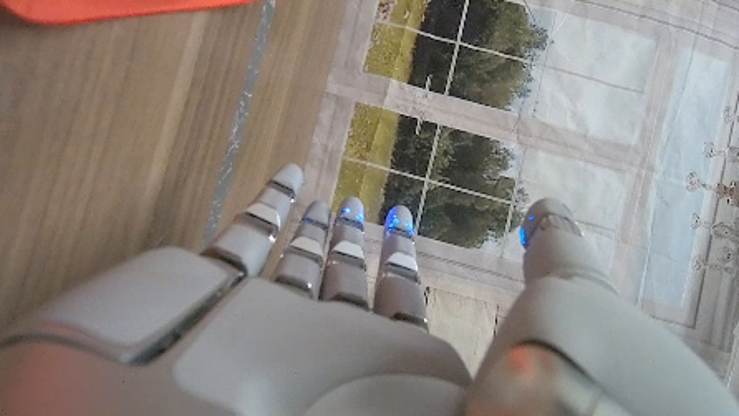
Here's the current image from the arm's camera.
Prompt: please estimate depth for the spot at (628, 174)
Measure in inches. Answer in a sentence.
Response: In this image, the depth of the spot at (628, 174) is roughly 20.8 inches.

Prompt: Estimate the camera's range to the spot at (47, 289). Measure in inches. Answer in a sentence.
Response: Measured from the camera, the spot at (47, 289) is 5.5 inches away.

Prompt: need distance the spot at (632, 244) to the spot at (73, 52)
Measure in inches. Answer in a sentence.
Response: From the spot at (632, 244) to the spot at (73, 52) it is 25.0 inches.

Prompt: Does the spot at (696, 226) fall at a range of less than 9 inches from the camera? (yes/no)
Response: no

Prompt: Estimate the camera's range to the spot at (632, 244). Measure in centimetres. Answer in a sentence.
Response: In this image, the depth of the spot at (632, 244) is roughly 52.6 centimetres.

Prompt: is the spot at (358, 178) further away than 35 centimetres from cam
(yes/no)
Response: yes

